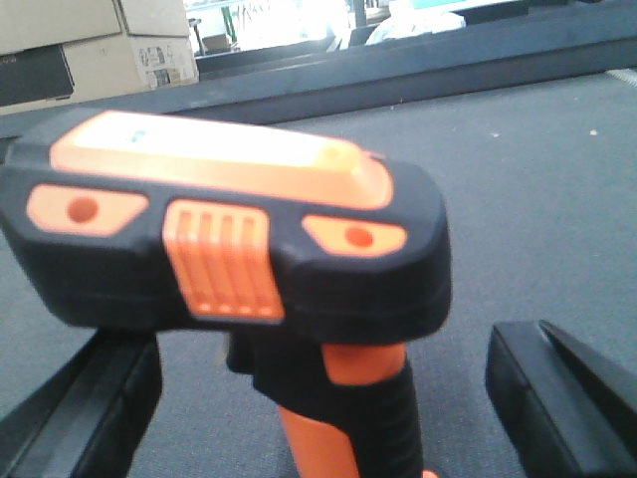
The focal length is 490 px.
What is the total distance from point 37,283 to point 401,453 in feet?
0.386

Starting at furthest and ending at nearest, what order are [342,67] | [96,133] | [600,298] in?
[342,67], [600,298], [96,133]

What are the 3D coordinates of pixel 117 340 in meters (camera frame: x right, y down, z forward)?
(-0.039, 0.022, 0.096)

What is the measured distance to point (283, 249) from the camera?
101 millimetres

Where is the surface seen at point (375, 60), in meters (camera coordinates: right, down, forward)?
(0.078, -0.233, 0.703)

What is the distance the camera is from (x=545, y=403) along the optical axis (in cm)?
8.4

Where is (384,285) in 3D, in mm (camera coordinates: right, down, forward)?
(12, 12, 96)

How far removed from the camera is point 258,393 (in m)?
0.287

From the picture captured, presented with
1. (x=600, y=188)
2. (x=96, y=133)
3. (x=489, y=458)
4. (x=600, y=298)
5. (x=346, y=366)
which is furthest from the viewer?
(x=600, y=188)

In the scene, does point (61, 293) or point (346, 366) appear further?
point (346, 366)

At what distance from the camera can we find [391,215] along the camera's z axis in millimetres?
111

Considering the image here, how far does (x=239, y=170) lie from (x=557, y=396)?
0.250ft

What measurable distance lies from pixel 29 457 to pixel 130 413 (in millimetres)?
21

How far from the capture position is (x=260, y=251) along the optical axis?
0.335 ft

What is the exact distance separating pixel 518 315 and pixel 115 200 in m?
0.273

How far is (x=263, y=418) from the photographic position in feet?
0.886

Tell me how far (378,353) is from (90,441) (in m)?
0.070

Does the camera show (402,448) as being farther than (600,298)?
No

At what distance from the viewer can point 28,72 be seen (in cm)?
78.5

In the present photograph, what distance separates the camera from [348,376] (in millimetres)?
131

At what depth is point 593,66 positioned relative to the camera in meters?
0.683

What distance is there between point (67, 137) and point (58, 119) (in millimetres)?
12

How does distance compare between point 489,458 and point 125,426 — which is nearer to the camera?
point 125,426
